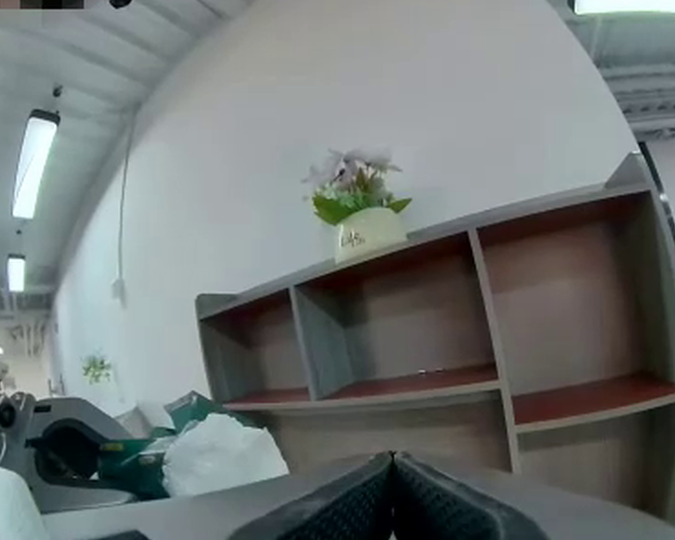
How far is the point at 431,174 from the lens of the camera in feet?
1.670

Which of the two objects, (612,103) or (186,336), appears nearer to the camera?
(612,103)

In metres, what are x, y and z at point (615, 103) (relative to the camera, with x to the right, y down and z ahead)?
(0.490, -0.351, 0.329)

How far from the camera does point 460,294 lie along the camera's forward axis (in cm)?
45.6

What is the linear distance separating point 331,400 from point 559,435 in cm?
40.7

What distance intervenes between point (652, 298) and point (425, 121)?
52.1 centimetres

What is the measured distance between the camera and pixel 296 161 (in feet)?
2.332

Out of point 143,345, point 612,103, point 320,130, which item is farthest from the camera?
point 143,345

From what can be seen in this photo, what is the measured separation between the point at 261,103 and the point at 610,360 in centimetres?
109.9

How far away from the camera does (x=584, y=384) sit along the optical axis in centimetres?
31.1

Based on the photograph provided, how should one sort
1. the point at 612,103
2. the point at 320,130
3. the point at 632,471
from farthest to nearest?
the point at 320,130, the point at 612,103, the point at 632,471

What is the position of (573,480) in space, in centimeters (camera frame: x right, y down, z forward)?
(40.5, 36.7, 28.3)

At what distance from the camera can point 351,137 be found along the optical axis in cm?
62.8

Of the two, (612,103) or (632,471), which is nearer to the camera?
(632,471)

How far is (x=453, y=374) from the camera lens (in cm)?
39.0

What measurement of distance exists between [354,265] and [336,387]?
238mm

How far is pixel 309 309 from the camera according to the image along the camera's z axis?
506 mm

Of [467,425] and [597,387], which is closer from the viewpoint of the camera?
[597,387]

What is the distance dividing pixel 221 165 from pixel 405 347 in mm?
816

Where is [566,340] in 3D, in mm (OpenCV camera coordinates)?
(374, 106, 346)

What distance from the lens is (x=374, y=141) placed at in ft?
1.939

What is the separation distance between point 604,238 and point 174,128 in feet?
5.213

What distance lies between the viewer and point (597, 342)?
31.5 centimetres
